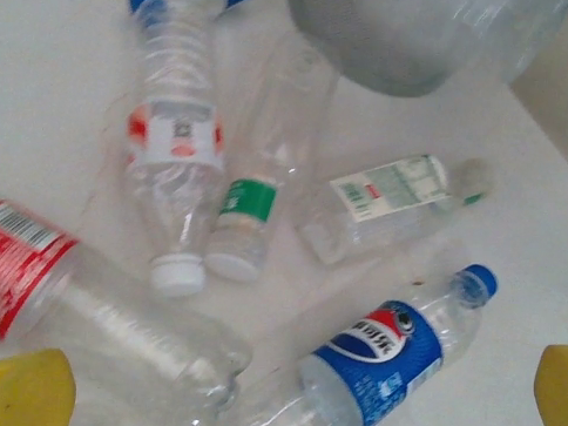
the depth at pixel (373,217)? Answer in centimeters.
31.9 centimeters
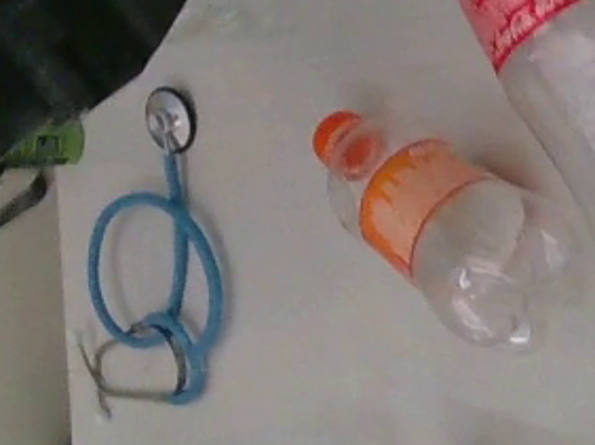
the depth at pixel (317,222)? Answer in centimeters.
47.0 centimeters
